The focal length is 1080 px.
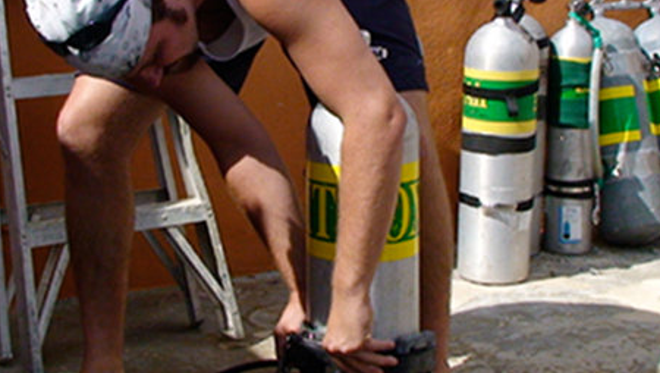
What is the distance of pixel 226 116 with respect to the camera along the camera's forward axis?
2817 mm

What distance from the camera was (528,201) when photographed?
419 centimetres

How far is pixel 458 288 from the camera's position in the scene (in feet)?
13.5

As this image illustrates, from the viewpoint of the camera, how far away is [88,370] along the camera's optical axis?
293cm

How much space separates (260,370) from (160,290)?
89 cm

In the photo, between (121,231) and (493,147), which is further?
(493,147)

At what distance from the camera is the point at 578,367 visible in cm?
326

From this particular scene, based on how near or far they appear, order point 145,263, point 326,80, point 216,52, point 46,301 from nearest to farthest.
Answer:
point 326,80 < point 216,52 < point 46,301 < point 145,263

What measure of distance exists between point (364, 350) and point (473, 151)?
6.46ft

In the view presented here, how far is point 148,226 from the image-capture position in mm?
3366

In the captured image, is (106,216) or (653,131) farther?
(653,131)

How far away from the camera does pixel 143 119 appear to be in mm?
2819

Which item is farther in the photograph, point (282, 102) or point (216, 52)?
point (282, 102)

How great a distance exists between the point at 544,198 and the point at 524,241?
439 millimetres

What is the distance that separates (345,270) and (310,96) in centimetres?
52

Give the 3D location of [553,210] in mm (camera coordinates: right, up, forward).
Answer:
(926, -100, 4487)

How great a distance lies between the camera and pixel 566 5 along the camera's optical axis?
15.3 ft

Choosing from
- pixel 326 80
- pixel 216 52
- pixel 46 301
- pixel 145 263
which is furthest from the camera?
pixel 145 263

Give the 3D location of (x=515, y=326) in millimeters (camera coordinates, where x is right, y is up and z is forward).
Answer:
(622, -469, 3650)

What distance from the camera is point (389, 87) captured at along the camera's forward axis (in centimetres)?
222

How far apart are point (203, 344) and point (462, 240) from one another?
1.19 m

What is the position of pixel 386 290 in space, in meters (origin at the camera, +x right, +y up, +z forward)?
(0.12, -0.23, 2.39)

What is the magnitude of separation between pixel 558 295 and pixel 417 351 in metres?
1.72
